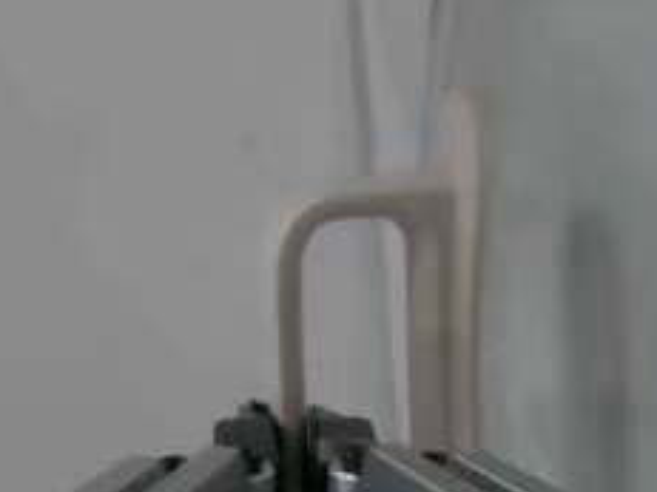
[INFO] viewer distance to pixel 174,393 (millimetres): 571
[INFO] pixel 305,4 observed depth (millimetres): 540
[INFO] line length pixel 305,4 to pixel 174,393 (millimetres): 246
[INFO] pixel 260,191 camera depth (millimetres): 556
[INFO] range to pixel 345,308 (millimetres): 574
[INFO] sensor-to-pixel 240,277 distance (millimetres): 563
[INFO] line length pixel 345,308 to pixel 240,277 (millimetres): 67
